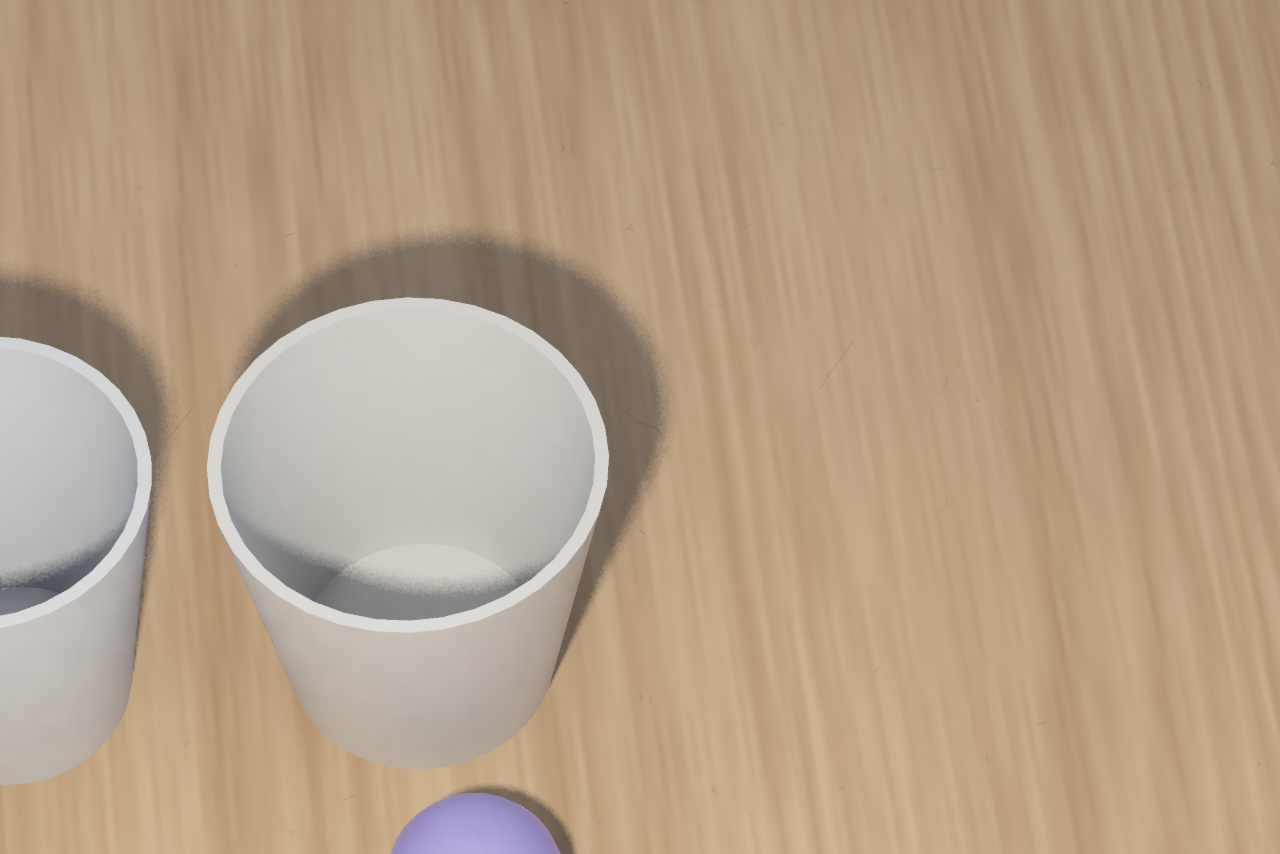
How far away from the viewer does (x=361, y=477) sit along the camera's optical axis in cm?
122.2

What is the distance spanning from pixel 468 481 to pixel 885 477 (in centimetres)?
10.3

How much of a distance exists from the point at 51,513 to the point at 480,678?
0.114m

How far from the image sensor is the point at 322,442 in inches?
47.54

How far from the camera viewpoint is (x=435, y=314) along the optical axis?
3.897 feet

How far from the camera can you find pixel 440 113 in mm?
1318

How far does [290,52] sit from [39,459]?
6.66 inches

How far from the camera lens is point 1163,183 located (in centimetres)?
130.5

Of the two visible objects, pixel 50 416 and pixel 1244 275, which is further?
pixel 1244 275

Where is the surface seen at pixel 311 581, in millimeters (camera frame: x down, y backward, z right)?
(36, -1230, -76)

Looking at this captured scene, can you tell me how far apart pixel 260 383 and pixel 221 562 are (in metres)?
0.079

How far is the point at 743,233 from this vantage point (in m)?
1.297

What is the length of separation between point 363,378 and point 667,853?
12.7 centimetres

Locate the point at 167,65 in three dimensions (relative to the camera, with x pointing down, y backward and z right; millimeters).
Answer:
(-90, -1327, -118)

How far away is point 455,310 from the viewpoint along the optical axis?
1187mm

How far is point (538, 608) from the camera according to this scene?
1.156 metres

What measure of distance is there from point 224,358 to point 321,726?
0.109m

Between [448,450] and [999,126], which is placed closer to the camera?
[448,450]

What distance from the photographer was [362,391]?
47.37 inches

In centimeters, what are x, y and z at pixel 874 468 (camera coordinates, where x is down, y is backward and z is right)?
(1.0, -125.9, 5.5)
